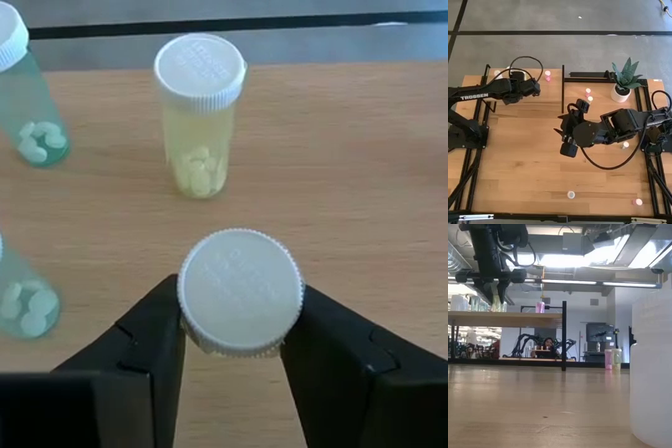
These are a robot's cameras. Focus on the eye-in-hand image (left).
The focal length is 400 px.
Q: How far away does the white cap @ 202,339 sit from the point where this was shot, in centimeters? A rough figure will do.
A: Close to 8 cm.
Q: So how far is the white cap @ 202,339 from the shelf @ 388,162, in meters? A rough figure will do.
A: Close to 0.13 m.
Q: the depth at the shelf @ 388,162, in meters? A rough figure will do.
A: I'd estimate 0.18 m.
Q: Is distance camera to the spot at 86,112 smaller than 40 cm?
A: yes
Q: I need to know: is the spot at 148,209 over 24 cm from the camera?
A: no
